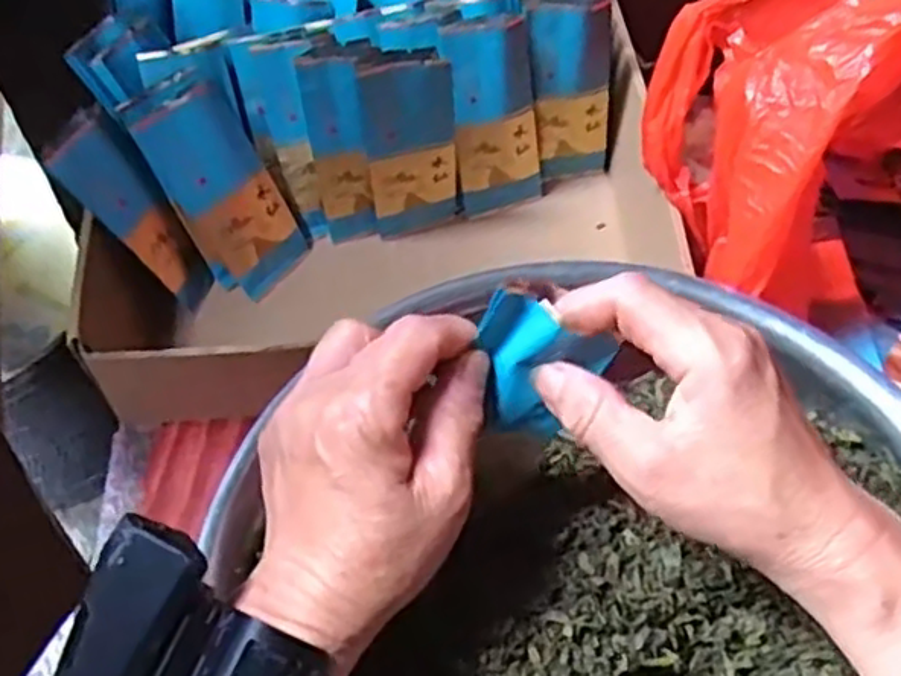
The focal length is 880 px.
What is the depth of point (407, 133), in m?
0.547
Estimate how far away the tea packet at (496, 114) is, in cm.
57.3
